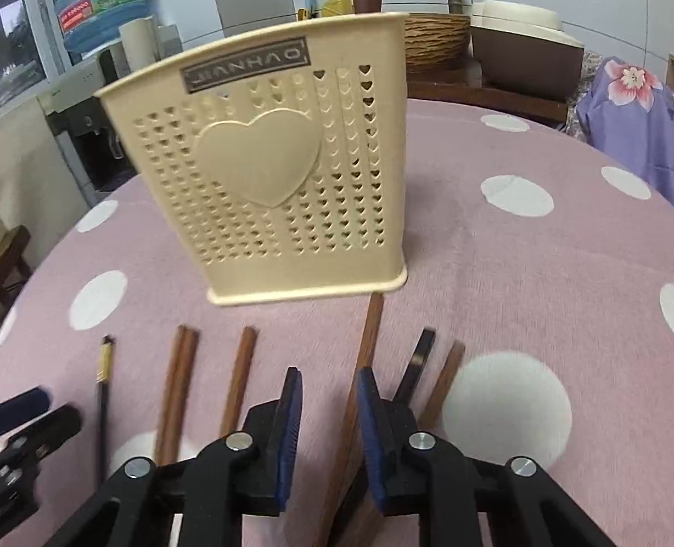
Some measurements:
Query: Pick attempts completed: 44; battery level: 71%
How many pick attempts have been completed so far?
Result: So far, 44 pick attempts have been completed.
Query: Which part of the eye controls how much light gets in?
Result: The iris
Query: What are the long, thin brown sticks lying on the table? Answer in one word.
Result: Chopsticks
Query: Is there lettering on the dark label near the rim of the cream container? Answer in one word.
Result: Yes
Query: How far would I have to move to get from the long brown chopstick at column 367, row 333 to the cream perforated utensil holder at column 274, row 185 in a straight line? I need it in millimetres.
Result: I get 93 millimetres.
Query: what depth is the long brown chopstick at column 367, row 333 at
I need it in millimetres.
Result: I'd say 183 millimetres.
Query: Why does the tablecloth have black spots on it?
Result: The spots are white, not black.
